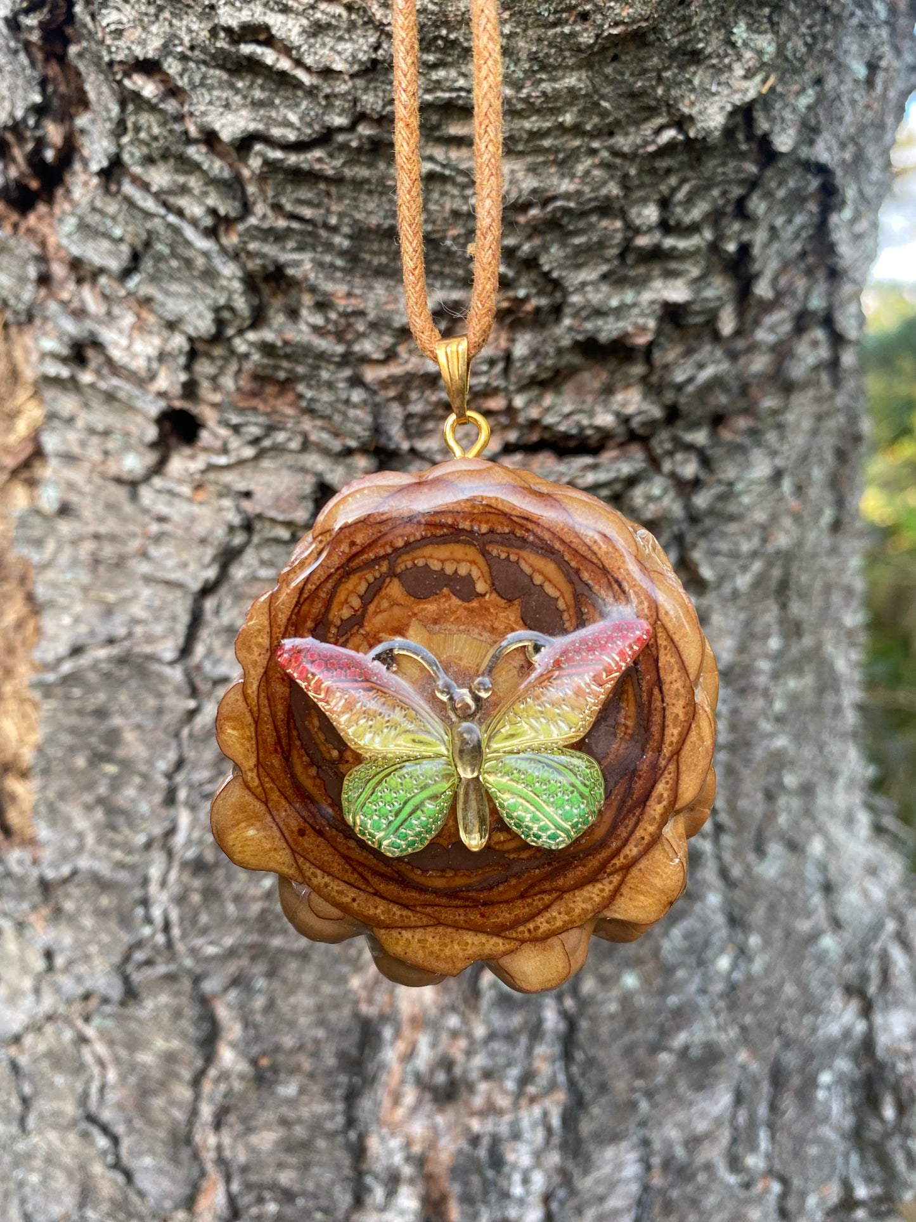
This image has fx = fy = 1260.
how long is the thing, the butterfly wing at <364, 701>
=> That's around 1.6cm.
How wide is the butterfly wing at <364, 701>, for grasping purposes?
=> Maybe 0.7cm.
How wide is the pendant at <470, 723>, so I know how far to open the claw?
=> It measures about 4.1cm.
